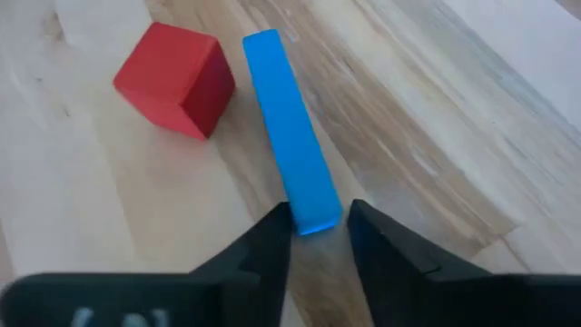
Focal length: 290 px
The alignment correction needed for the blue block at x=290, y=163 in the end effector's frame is 0.011 m to the left and 0.027 m up.
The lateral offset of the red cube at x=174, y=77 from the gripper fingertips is 0.047 m to the left.
